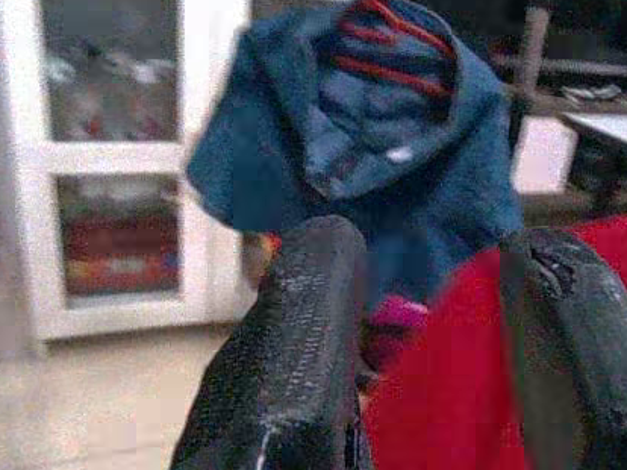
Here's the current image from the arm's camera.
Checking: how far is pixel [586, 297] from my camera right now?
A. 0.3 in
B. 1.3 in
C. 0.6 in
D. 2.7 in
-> D
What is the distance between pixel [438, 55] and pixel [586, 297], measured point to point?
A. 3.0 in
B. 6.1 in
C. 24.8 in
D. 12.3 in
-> C
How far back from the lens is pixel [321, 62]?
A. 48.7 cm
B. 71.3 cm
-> B
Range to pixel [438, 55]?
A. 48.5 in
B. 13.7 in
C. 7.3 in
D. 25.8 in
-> D
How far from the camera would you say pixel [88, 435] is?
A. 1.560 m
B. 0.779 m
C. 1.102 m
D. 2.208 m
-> C
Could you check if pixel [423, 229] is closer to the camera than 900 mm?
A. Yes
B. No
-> A
